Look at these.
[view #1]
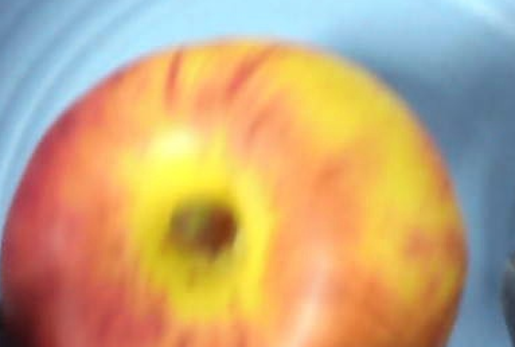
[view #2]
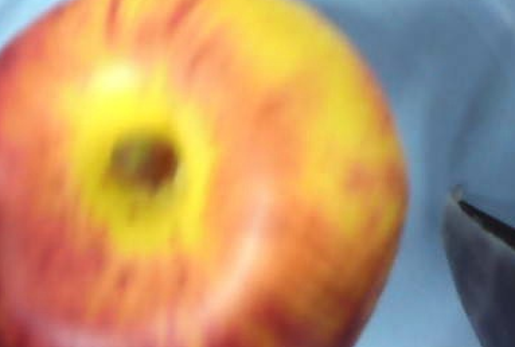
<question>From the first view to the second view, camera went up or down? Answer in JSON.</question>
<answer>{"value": "down"}</answer>
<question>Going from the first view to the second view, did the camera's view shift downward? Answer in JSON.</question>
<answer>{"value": "yes"}</answer>
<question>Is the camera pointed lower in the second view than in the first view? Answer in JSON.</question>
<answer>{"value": "yes"}</answer>
